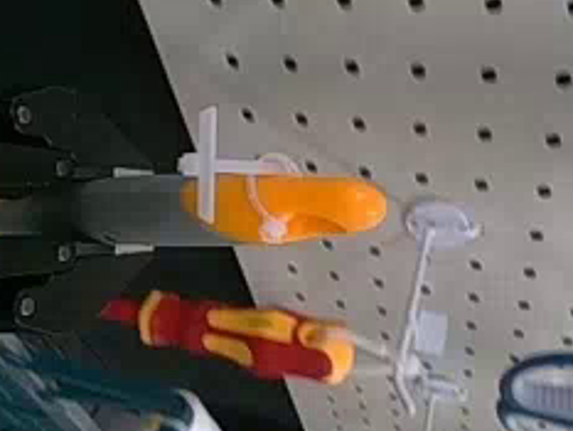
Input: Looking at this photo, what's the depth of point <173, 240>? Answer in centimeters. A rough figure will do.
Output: Roughly 13 cm.
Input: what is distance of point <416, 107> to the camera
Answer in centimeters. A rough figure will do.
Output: Roughly 23 cm.
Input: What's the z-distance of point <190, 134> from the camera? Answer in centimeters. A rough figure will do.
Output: Roughly 30 cm.
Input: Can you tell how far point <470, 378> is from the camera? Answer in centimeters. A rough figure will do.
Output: Roughly 36 cm.
